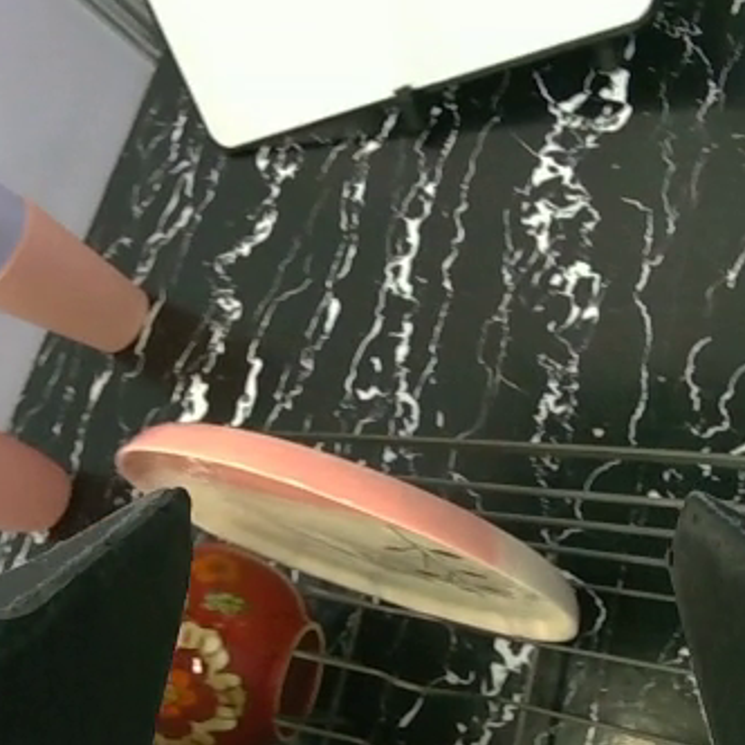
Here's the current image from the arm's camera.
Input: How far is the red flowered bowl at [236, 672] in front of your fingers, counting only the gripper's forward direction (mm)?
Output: 81
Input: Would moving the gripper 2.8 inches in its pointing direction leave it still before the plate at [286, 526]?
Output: yes
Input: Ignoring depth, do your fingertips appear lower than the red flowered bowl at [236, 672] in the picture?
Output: no
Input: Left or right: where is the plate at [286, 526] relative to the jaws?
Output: left
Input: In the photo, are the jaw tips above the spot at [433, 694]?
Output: yes
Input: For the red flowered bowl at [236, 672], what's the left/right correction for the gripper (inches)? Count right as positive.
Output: -3
